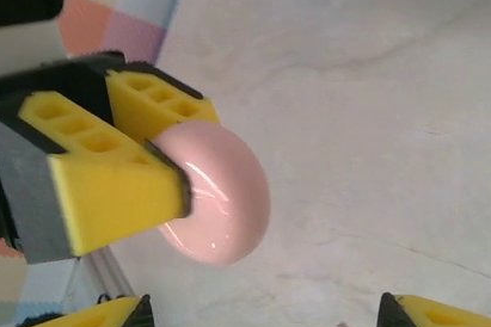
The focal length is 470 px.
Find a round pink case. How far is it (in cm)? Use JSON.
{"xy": [221, 192], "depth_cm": 13.9}
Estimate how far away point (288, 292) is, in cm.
39.8
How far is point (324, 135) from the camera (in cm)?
40.6
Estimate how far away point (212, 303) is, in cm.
48.1
